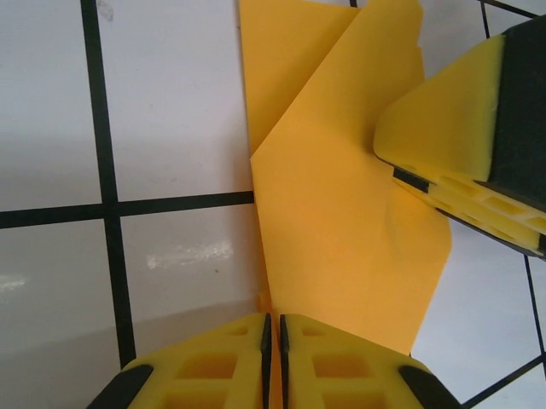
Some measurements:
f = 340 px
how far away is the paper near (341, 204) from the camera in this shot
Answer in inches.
4.4 in
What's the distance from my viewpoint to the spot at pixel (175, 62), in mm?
102 mm
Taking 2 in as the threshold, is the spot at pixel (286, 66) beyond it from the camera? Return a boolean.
true
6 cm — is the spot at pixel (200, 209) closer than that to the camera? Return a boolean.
false
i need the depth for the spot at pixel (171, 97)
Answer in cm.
10.0 cm
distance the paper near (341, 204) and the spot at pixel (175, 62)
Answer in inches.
2.7 in
